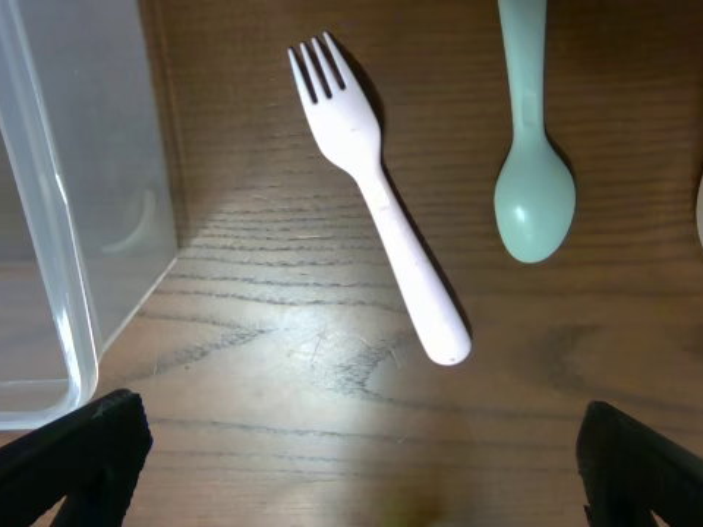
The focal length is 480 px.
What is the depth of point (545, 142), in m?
0.194
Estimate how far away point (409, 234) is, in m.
0.211
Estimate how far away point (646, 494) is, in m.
0.074
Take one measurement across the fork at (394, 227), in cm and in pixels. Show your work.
Physical size ≈ 15.8 cm
Endpoints: (302, 42), (461, 360)
Size in the image = √((461 - 302)² + (360 - 42)²) = 356 px
